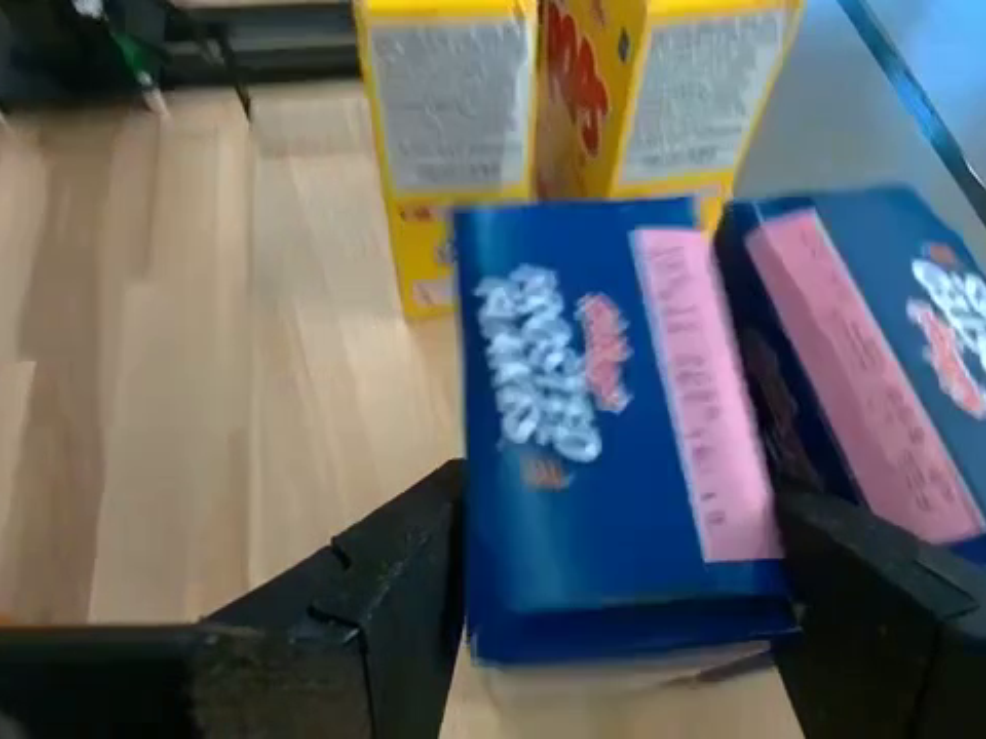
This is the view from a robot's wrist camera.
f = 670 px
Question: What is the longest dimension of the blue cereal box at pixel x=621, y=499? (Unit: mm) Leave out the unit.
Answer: 67

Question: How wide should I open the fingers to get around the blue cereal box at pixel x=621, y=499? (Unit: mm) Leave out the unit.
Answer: 38

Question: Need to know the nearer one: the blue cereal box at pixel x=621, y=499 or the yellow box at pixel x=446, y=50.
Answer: blue cereal box

